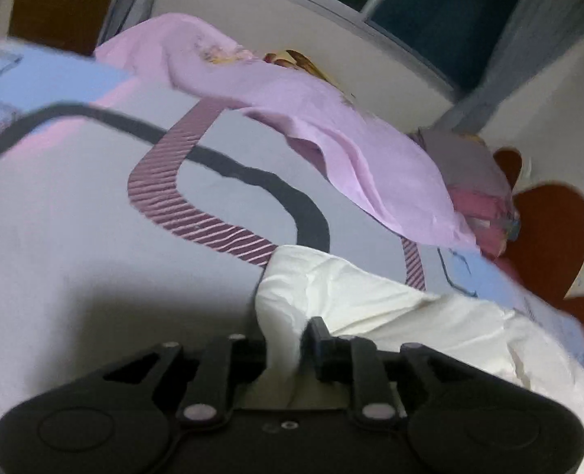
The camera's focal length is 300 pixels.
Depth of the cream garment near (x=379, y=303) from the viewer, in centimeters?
~18.0 cm
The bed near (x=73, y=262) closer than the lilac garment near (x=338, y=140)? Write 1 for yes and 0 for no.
1
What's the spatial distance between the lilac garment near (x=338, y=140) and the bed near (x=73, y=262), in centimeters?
~27.0 cm
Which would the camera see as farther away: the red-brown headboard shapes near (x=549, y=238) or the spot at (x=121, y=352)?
the red-brown headboard shapes near (x=549, y=238)
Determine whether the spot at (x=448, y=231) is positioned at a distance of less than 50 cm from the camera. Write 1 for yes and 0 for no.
1
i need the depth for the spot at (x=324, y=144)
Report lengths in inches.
~11.6 in
